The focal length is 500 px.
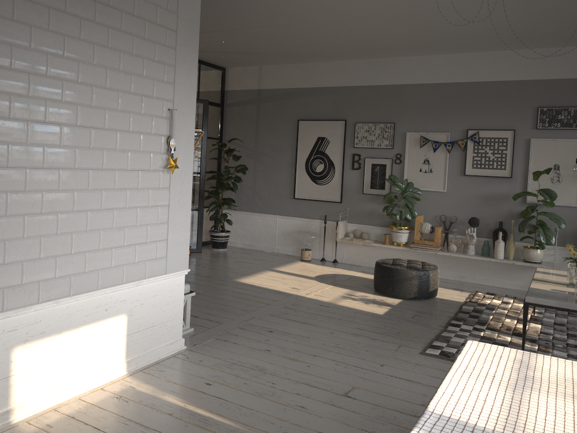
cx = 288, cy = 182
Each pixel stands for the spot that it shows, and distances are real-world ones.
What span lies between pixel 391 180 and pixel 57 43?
4.83 meters

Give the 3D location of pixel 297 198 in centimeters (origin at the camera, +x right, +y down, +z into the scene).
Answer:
(15, 25, 778)

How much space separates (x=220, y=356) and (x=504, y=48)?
5.06m

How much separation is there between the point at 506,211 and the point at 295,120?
131 inches

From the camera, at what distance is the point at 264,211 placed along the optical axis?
8.12 m

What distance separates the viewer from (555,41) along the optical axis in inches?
227

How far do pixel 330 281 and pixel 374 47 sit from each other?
3057mm

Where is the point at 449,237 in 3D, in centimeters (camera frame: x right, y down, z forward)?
(215, 73, 666)

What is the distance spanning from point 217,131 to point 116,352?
18.4 ft

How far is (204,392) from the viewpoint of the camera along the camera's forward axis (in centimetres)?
302

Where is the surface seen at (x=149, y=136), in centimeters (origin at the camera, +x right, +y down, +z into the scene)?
(-91, -30, 326)

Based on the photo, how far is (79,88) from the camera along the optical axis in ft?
9.11

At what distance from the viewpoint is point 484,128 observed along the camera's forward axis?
21.2 ft

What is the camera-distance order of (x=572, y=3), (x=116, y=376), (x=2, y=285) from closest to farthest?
(x=2, y=285), (x=116, y=376), (x=572, y=3)

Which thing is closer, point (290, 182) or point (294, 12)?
point (294, 12)

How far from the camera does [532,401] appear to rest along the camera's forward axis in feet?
4.52

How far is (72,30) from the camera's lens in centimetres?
271

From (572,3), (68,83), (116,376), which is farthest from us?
(572,3)

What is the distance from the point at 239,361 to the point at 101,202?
4.88 feet

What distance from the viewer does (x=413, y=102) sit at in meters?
6.91

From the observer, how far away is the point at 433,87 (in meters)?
6.78

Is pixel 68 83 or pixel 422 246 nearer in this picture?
pixel 68 83
